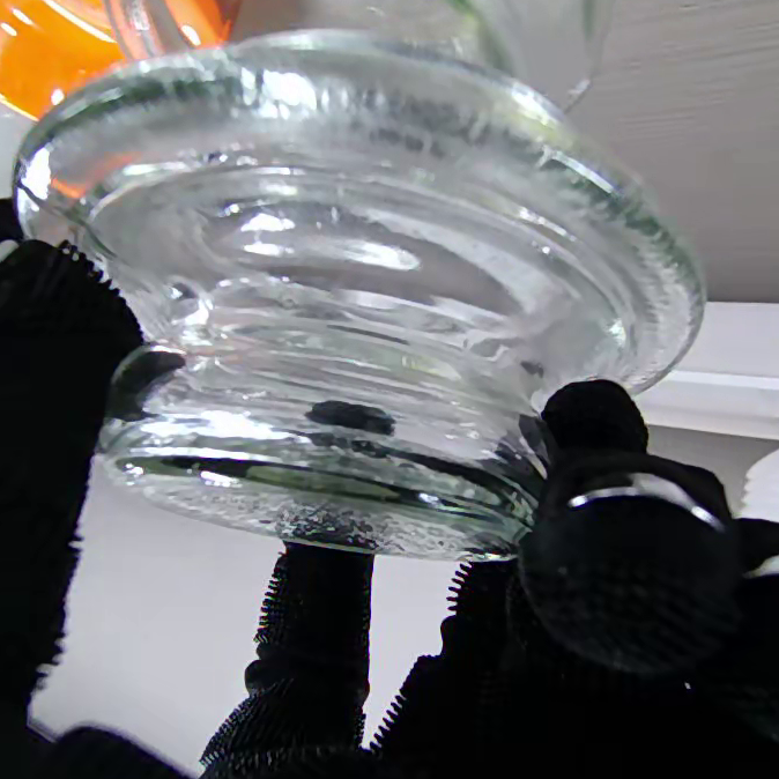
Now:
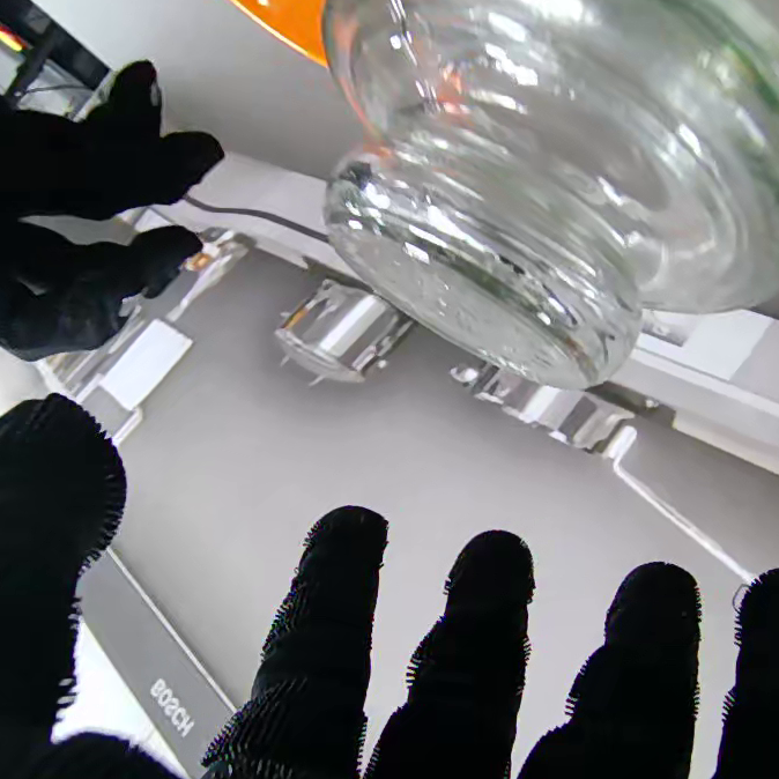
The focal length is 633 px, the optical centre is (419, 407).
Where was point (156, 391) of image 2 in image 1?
hidden
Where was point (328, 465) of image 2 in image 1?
[232, 547]
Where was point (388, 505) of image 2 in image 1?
hidden
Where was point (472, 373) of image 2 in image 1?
hidden
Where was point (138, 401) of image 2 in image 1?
hidden
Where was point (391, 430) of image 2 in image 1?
hidden
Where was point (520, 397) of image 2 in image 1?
hidden
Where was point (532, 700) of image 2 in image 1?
hidden
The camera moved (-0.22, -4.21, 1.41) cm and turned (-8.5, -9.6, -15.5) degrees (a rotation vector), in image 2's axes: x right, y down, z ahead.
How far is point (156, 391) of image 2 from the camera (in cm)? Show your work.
Match in image 1: hidden, so can't triangulate
Estimated depth ≈ 61.9 cm
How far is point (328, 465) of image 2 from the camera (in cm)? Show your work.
Match in image 1: (232, 547)
Lens distortion: small
With the camera's turn undone = (232, 547) rotated by (8.5, 9.6, 15.5) degrees = (327, 411)
Disparity in y = 411 - 465 = -54 px
Pixels from centre = 411 - 407 = 4 px
Depth = (focal length * move down - pixels from centre * move ahead) / disparity = (633 * (-4.21) - 4 * 1.41) / (-54) = (-2664.93 - 5.64) / (-54) = -2670.57 / (-54) = 49.5 cm
